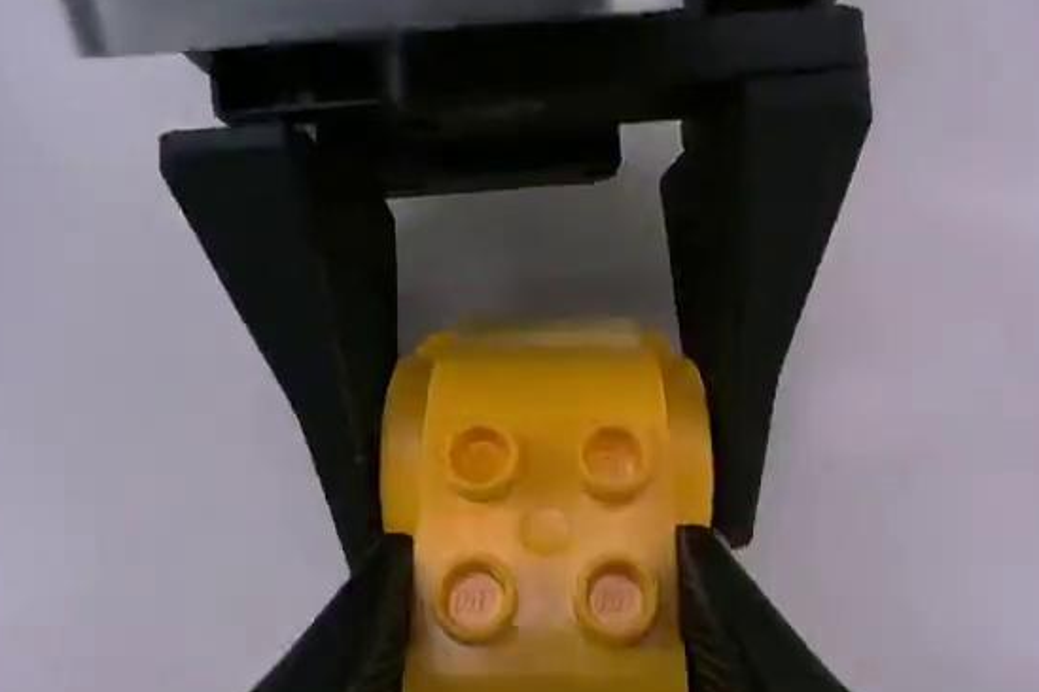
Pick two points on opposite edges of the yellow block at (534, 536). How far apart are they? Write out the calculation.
Actual span ≈ 3.1 cm
Edges: (411, 536), (672, 536)
Apparent span = 672 − 411 = 261 px
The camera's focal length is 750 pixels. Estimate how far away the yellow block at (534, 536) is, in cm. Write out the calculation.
Distance = focal length × actual span ÷ apparent span = 750 × 3.1 ÷ 261 = 8.9 cm
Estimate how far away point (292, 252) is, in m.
0.099
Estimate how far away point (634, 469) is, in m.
0.091
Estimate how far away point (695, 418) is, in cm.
10.2
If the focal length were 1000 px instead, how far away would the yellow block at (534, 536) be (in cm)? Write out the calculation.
Distance = focal length × actual span ÷ apparent span = 1000 × 3.1 ÷ 261 = 11.9 cm
